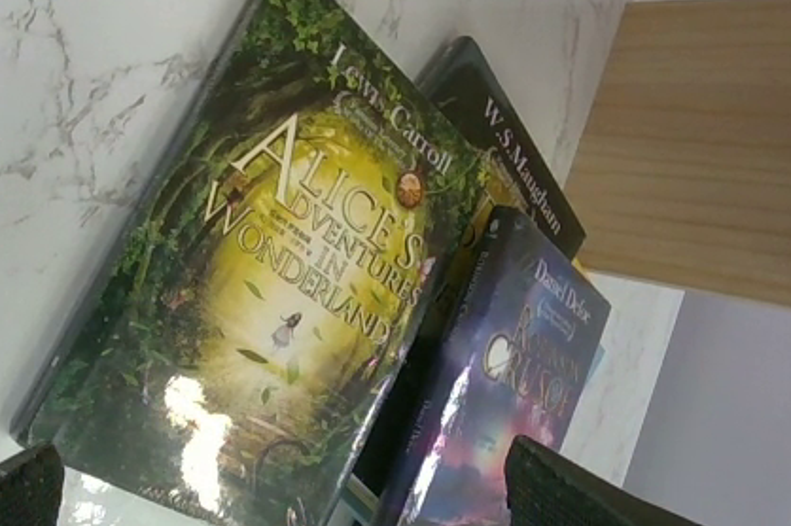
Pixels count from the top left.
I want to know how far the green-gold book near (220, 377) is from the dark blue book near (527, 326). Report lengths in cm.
About 18.1 centimeters.
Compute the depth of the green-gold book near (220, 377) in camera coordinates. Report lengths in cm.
About 30.2 centimeters.
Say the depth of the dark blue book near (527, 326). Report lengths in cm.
About 39.4 centimeters.
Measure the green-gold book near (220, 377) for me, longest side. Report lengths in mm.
About 214 millimeters.
